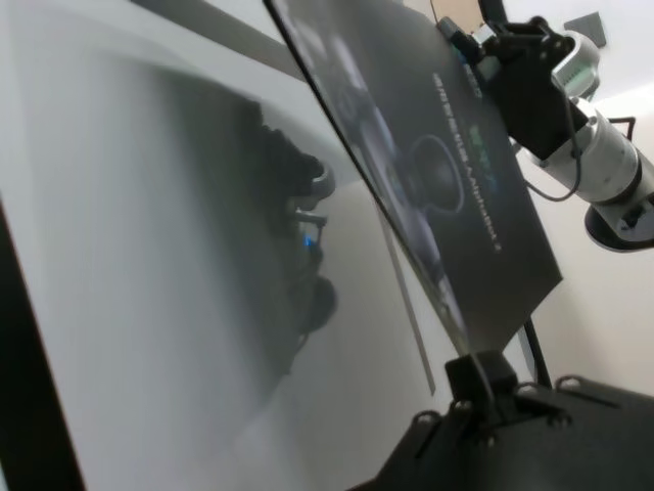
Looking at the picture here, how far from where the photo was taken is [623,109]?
4.781ft

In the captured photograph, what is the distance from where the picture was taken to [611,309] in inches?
57.36

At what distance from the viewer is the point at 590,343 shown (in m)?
1.472

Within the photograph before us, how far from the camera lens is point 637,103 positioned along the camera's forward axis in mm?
1460

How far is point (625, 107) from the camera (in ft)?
4.789

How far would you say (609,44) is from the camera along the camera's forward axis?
4.814ft

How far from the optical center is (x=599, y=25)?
1.468 m
